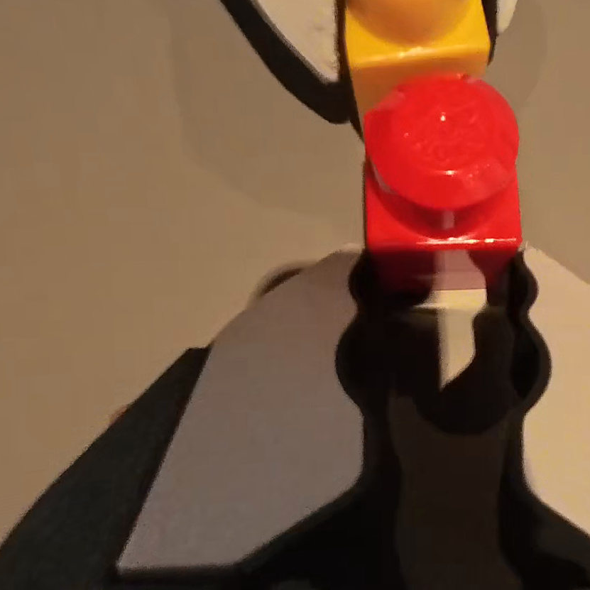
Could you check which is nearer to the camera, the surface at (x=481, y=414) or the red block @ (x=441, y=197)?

The red block @ (x=441, y=197).

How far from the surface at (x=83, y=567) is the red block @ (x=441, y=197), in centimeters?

7.0 centimeters.

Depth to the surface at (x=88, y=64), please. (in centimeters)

18.3 centimeters.

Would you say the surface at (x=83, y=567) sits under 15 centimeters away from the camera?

Yes.

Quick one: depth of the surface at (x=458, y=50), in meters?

0.117 meters.

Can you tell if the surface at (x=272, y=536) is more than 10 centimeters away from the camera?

No.

